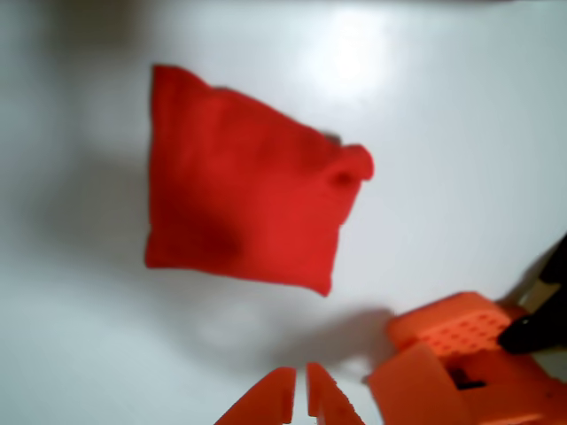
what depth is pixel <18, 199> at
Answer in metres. Approximately 0.149 metres.
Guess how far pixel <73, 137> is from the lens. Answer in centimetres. Maybe 13.6 centimetres.
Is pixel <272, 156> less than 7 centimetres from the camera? no
